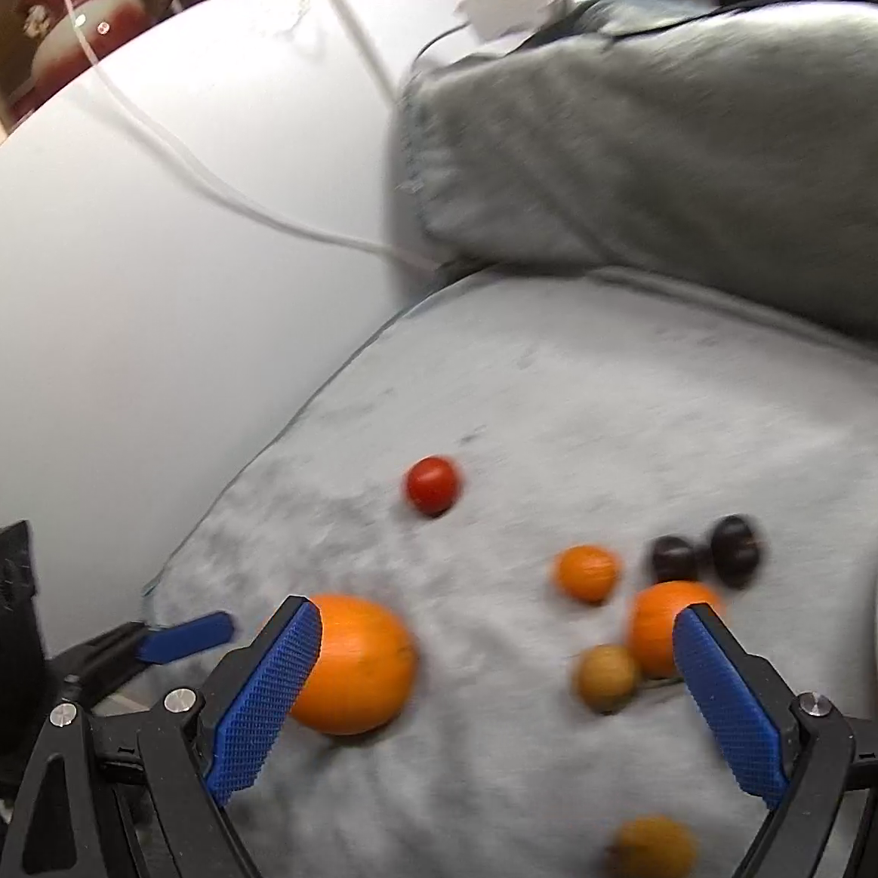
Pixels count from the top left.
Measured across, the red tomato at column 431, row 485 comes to 0.033 metres.
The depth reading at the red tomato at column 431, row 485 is 0.249 metres.
